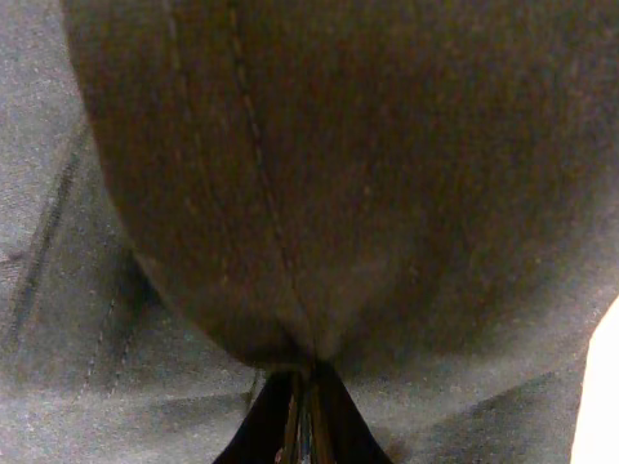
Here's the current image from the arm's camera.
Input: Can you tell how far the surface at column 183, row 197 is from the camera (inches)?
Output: approx. 3.8 inches
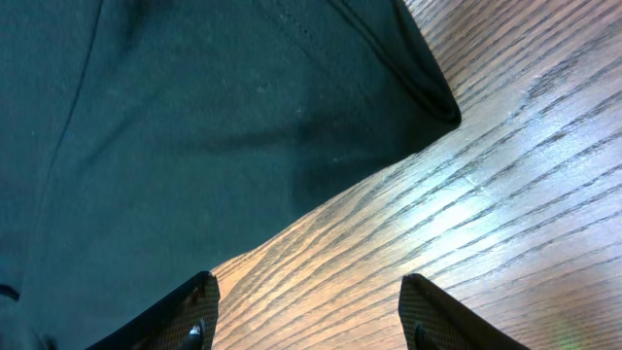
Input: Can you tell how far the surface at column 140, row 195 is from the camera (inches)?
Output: approx. 7.0 inches
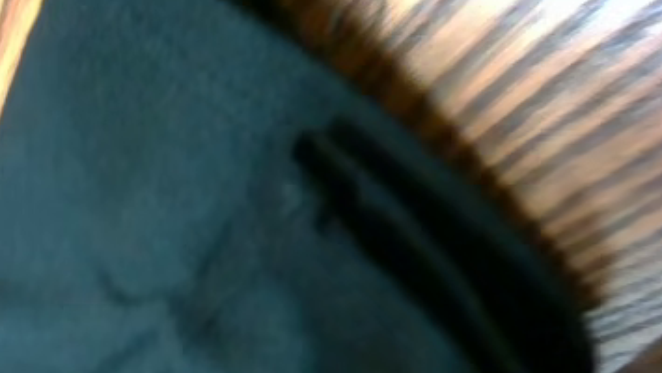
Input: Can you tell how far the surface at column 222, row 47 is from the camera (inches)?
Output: approx. 3.9 inches
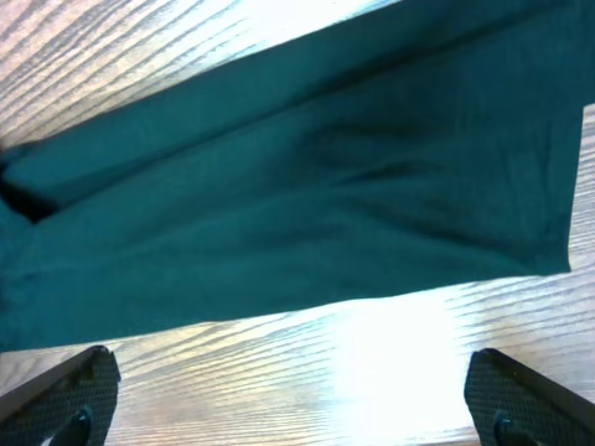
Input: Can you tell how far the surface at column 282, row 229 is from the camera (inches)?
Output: approx. 11.7 inches
